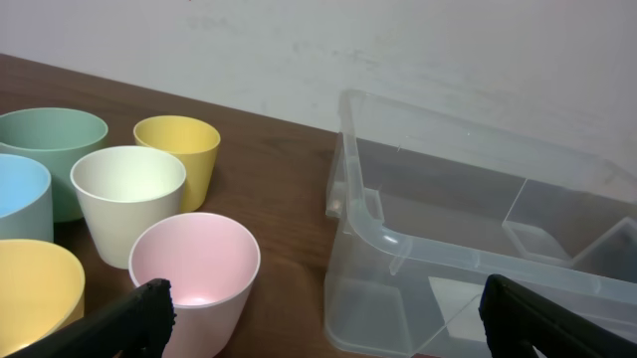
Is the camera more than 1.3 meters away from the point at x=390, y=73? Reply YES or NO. NO
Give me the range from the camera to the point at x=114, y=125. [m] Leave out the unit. 0.449
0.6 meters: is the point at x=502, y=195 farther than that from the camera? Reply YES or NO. NO
